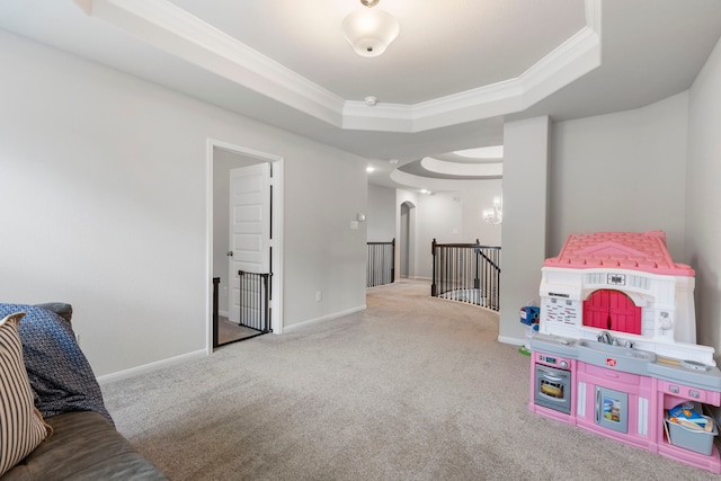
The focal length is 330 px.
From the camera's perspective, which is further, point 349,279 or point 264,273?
point 349,279

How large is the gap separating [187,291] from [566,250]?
11.1 feet

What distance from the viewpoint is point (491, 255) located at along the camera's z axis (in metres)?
7.80

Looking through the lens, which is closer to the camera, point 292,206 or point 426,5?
point 426,5

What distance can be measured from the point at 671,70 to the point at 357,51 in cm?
253

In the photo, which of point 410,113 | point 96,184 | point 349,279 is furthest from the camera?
point 349,279

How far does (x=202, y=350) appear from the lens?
10.7 feet

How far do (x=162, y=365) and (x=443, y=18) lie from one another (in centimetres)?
370

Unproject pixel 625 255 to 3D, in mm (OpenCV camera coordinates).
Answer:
(1861, 103, 2291)

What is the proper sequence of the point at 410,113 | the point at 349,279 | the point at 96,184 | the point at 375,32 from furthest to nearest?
the point at 349,279, the point at 410,113, the point at 96,184, the point at 375,32

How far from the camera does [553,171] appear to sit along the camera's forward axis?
12.6 feet

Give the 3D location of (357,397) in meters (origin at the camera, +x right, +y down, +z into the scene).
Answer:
(-0.02, 1.18, 2.45)

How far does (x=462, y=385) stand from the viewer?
2658 millimetres

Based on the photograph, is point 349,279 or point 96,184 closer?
point 96,184

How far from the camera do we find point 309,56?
9.66ft

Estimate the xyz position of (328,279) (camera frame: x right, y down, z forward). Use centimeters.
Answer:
(-47, 58, 478)

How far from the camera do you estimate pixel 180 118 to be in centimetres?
307

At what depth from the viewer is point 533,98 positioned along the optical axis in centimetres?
323

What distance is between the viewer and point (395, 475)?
1.65m

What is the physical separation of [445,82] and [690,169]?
2329 millimetres

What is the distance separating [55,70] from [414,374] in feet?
12.0

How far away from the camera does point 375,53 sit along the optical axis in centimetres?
221

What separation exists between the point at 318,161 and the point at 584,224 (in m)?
3.37
